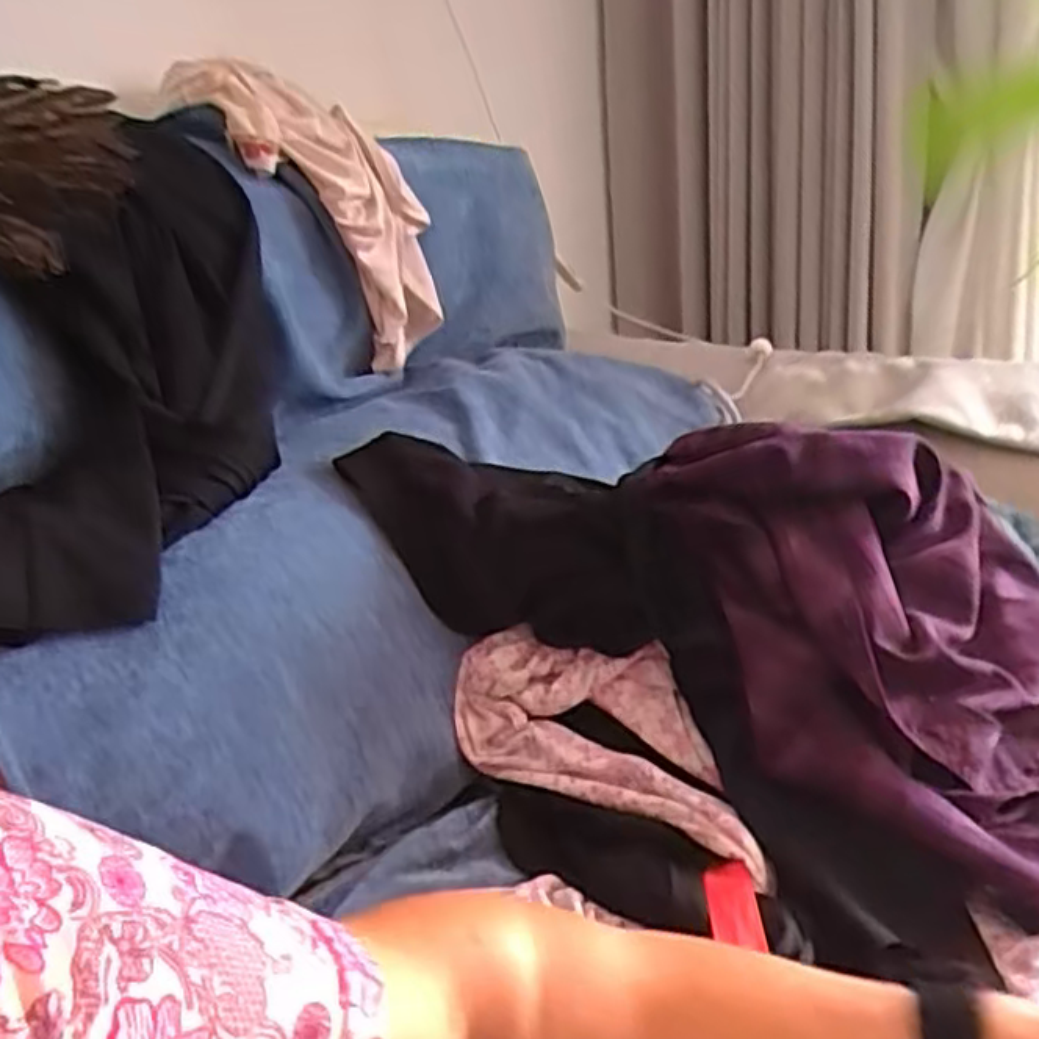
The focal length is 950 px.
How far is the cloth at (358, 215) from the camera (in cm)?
92.2
